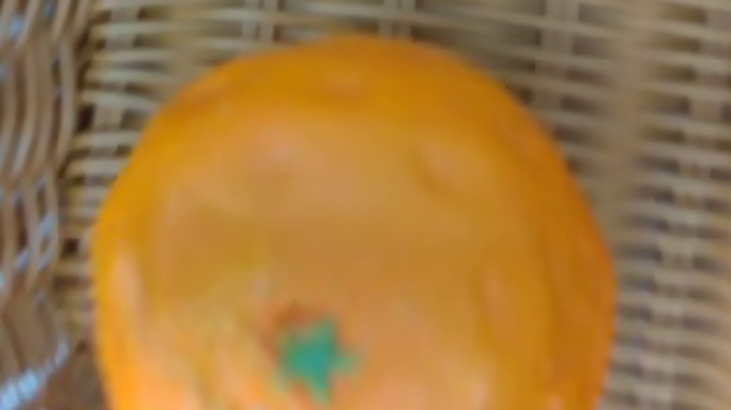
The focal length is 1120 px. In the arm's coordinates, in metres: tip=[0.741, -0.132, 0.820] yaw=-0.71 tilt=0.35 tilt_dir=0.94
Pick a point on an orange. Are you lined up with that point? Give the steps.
Orange: at (353, 263)
Going straight down, the gripper lands at: (336, 288)
Error right in the picture ~ 0.002 m
Error up in the picture ~ 0.002 m
Picture right, in the arm's axes = (cos(yaw), sin(yaw)) = (cos(-0.71), sin(-0.71)) = (0.758, -0.652)
Picture up, in the arm's axes = (-sin(yaw), cos(yaw)) = (0.652, 0.758)
Move = error right * picture right + error up * picture up = 0.002 * (0.758, -0.652) + 0.002 * (0.652, 0.758) = (0.003, 0.000) m
New position = tip + move = (0.741, -0.132) + (0.003, 0.000) = (0.744, -0.132) m
Distance to move = sqrt(0.003**2 + 0.000**2) = 0.003 m
Lined up (within 0.02 m)? 0.003 < 0.02, so yes
